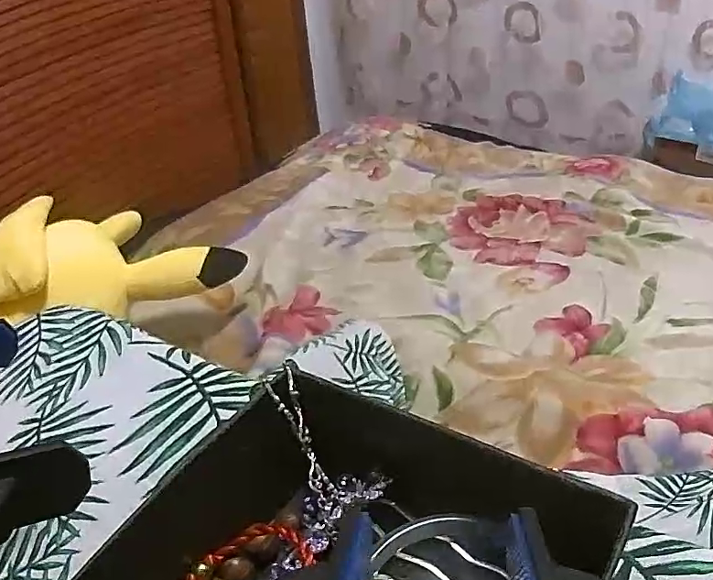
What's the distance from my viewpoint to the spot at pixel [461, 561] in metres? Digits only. 0.164
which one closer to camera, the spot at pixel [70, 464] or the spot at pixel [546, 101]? spot at pixel [70, 464]
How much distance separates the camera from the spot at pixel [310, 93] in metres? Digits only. 2.229
